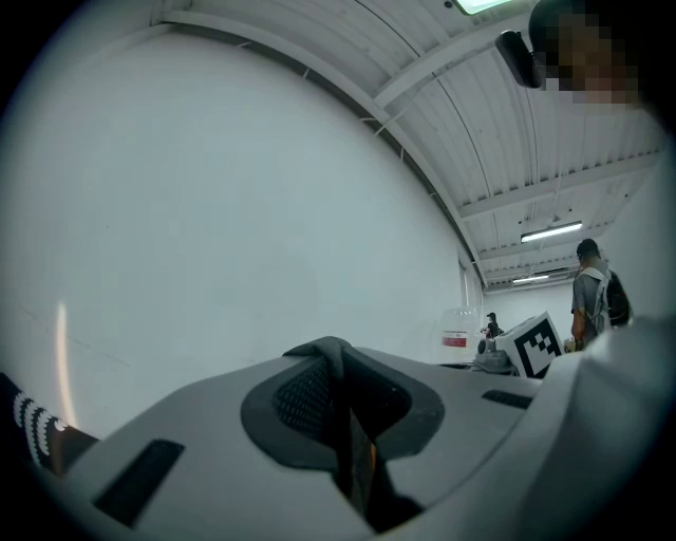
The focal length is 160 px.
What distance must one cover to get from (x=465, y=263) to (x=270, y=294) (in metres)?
3.95

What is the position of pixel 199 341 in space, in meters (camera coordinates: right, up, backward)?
(-0.351, -0.182, -0.308)

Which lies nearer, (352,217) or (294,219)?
(294,219)

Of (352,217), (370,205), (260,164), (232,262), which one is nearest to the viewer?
(232,262)

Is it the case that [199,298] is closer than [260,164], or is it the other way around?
[199,298]

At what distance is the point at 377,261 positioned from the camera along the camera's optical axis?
0.80 m

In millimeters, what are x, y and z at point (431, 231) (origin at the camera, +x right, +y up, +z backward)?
(973, 398, -1497)

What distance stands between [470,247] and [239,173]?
3637 millimetres

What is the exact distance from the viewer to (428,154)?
1371 millimetres

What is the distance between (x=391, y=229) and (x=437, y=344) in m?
0.94

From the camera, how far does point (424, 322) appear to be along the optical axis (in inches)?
41.73

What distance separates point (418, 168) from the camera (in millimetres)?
1507

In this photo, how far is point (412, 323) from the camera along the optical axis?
37.21 inches

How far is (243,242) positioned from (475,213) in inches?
107.51

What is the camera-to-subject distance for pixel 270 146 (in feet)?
1.71

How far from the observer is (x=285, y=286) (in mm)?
486

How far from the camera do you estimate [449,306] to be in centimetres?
155.2

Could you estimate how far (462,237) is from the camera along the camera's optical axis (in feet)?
8.29

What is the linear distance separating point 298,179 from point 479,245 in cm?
383.3

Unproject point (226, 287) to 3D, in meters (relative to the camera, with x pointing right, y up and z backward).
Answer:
(-0.299, -0.048, -0.378)

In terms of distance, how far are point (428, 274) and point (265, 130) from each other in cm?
143.4

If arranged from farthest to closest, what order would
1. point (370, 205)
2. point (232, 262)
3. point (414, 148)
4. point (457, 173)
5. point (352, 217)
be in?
1. point (457, 173)
2. point (414, 148)
3. point (370, 205)
4. point (352, 217)
5. point (232, 262)
